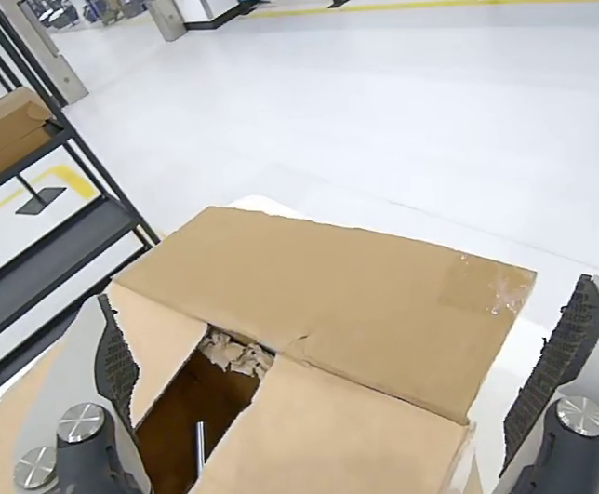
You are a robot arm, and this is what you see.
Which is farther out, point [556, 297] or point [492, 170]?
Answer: Point [492, 170].
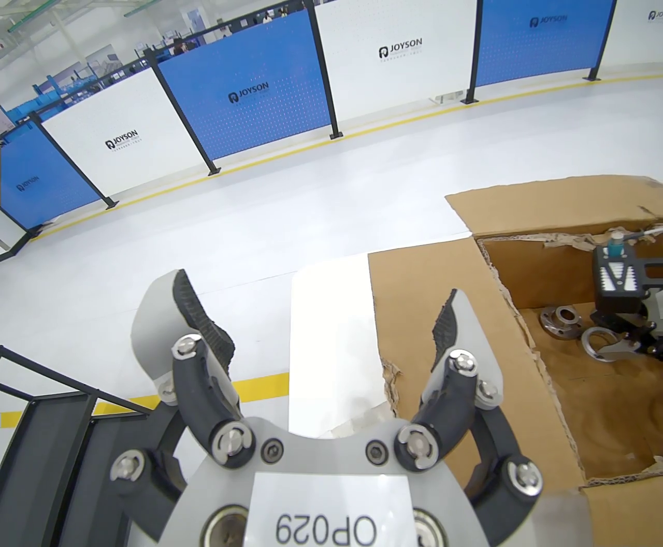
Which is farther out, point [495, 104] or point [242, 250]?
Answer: Point [495, 104].
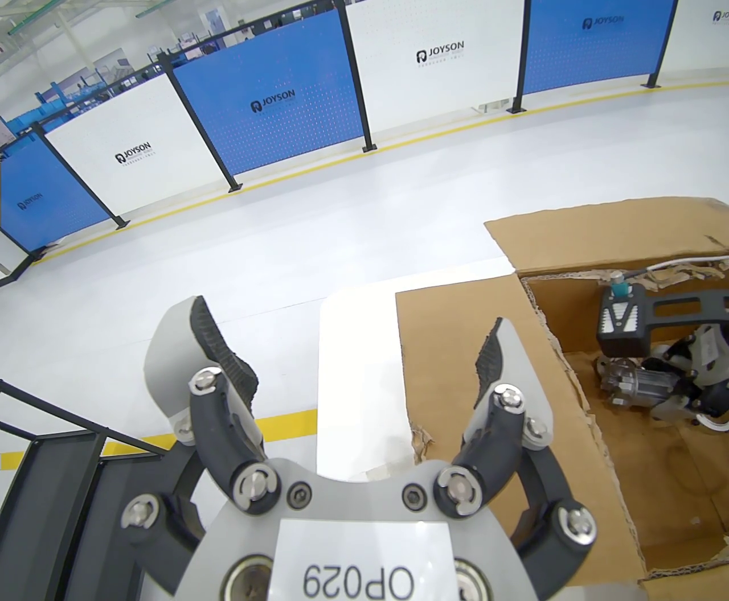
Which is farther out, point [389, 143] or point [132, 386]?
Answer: Point [389, 143].
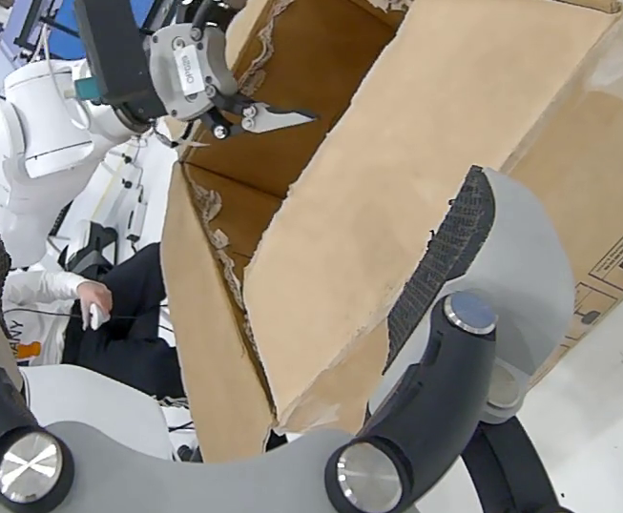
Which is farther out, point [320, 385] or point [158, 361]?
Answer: Point [158, 361].
